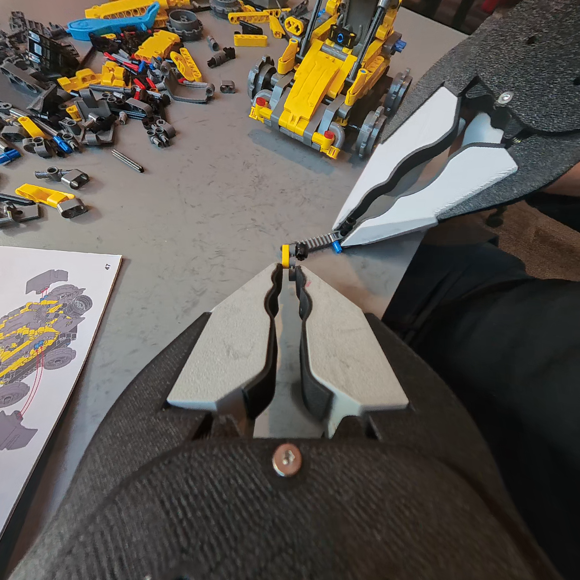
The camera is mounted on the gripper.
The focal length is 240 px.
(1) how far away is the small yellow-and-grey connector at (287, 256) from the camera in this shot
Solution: 15 centimeters
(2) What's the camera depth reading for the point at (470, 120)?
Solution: 15 centimeters
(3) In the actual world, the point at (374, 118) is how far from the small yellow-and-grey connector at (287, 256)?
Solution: 15 centimeters
